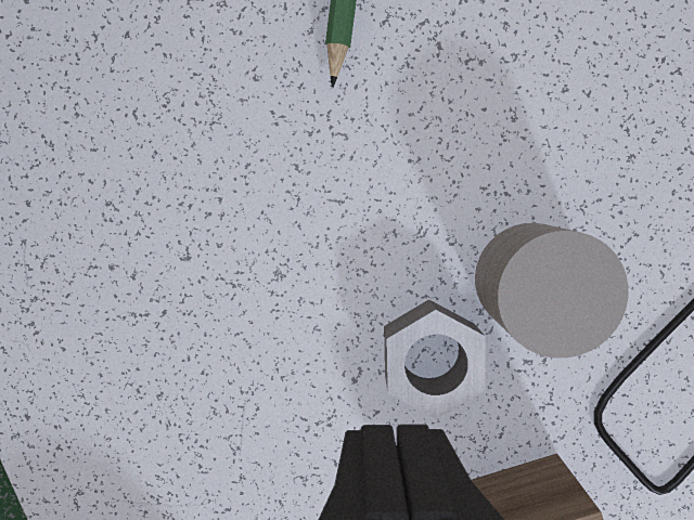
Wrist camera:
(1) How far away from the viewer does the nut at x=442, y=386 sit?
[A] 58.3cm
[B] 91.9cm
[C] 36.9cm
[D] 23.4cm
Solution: D
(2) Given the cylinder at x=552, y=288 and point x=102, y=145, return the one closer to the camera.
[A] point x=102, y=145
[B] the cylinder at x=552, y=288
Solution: B
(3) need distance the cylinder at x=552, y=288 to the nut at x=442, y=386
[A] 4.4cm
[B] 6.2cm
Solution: B
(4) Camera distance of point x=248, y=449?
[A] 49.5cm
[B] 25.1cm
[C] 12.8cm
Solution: B
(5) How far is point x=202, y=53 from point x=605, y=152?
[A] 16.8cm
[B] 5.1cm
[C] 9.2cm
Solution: A
